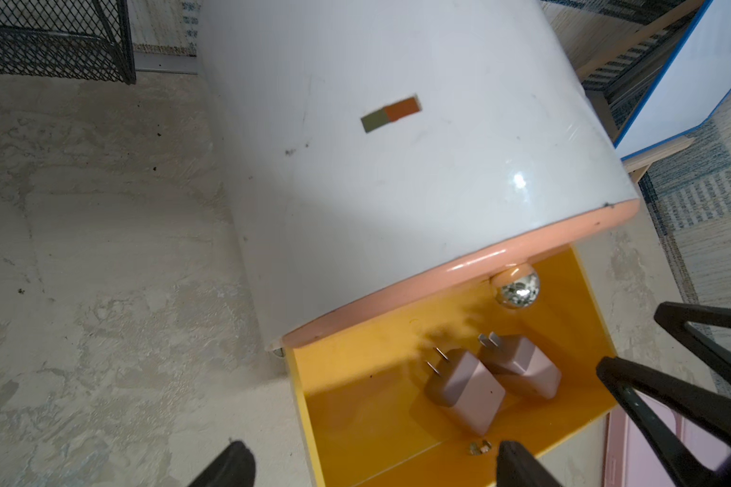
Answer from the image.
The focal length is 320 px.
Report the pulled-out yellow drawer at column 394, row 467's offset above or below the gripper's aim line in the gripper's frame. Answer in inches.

The gripper should go 4.9 in down.

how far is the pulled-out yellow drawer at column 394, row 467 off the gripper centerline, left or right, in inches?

Approximately 0.5 in right.

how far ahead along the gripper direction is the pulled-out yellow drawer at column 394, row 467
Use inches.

3.2 in from the fingertips.

